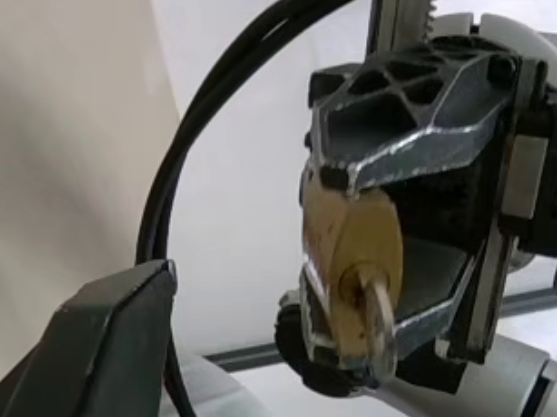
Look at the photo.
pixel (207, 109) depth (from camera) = 0.207 m.
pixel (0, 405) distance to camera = 0.069 m.
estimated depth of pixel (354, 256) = 0.094 m.
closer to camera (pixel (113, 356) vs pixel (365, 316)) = Pixel (113, 356).
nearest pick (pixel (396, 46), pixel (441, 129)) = Pixel (441, 129).
